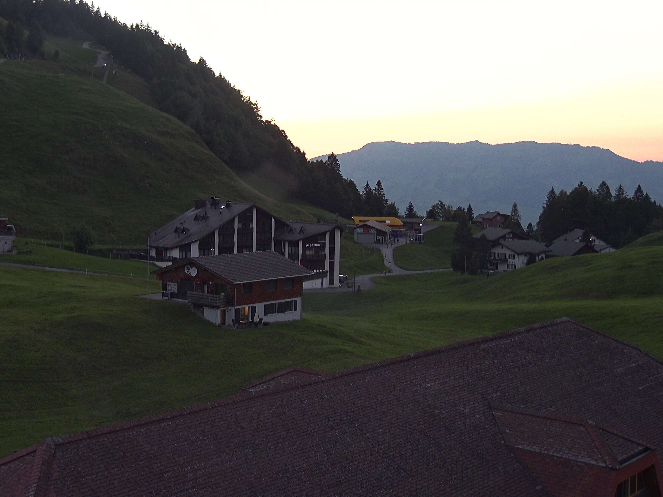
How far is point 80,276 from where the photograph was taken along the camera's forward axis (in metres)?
66.7

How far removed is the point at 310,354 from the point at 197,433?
28.5 metres

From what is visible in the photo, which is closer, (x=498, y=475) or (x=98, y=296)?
(x=498, y=475)

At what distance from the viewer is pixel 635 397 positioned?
23457 millimetres

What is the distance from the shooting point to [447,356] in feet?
71.1

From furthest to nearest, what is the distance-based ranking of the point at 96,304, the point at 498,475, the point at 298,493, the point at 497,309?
the point at 497,309 → the point at 96,304 → the point at 498,475 → the point at 298,493

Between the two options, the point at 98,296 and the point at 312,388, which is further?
the point at 98,296

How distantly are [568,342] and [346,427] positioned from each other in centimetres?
1159

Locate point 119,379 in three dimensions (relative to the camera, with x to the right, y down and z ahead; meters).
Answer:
(-12.57, 7.75, 38.16)

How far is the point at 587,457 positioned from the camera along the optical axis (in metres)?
18.1

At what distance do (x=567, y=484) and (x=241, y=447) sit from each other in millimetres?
8728

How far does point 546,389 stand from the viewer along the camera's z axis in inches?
859

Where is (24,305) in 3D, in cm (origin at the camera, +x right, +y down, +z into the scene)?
(-2348, 439, 4881)

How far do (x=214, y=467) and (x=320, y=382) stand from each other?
4.66 metres

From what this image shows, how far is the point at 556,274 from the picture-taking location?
81587 millimetres

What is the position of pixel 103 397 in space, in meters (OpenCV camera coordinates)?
(-12.49, 8.22, 35.32)

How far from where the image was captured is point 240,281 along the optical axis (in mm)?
49681

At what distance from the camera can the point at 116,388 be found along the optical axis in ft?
120

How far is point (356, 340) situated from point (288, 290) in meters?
7.70

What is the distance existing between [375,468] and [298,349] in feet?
94.5

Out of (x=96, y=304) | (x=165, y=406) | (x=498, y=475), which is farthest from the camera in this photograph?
(x=96, y=304)

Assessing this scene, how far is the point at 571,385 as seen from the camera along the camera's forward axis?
22.5m

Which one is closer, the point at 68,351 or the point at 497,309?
the point at 68,351
